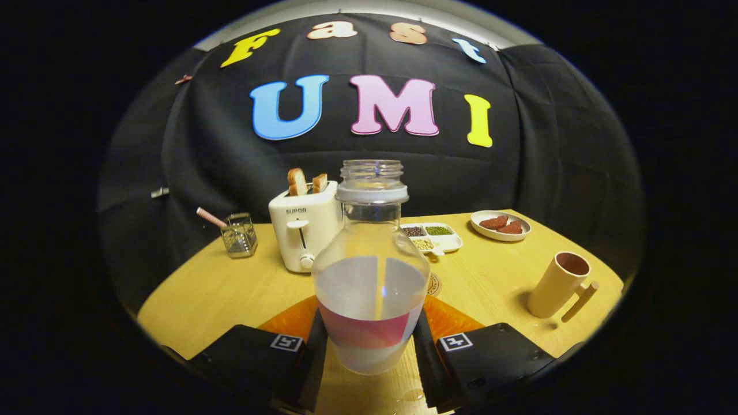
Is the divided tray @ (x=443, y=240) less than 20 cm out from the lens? nope
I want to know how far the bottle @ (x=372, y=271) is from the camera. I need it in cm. Close to 8 cm.
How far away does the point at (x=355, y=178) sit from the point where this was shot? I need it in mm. It's roughly 83 mm from the lens.
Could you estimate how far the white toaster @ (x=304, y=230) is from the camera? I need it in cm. The depth is 29 cm.
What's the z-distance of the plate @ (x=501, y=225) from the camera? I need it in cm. Estimated at 47 cm.
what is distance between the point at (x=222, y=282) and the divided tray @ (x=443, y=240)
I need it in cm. Close to 51 cm.
